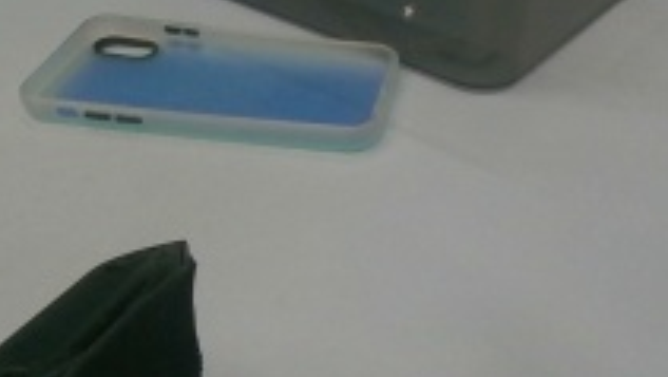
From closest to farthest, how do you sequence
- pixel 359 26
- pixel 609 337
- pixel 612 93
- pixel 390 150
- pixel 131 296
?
pixel 131 296, pixel 609 337, pixel 390 150, pixel 612 93, pixel 359 26

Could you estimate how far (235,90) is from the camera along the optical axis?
306 mm

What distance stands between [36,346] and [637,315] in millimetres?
176

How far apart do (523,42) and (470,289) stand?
0.424 feet

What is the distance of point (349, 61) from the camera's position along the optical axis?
0.324 metres

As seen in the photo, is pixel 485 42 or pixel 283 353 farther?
pixel 485 42

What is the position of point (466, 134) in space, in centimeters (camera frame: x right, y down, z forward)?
(5.4, -2.1, 27.4)

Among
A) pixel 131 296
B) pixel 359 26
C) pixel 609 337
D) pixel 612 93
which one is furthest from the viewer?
pixel 359 26

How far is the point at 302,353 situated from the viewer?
0.632ft

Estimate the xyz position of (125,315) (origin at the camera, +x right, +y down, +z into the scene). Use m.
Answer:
(-0.022, 0.013, 0.074)

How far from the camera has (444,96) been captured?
0.297 meters

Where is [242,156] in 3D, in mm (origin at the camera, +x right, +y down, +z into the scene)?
(-34, -11, 268)

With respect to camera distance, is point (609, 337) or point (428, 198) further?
point (428, 198)

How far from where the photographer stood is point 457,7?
28.1cm

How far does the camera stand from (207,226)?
0.237 m

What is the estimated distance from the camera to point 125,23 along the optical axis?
358mm

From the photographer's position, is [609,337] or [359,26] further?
[359,26]

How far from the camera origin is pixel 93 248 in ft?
0.757

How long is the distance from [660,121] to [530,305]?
12.5 centimetres

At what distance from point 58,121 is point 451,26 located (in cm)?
16.4

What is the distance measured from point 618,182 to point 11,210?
0.707 feet

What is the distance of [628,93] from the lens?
0.969ft
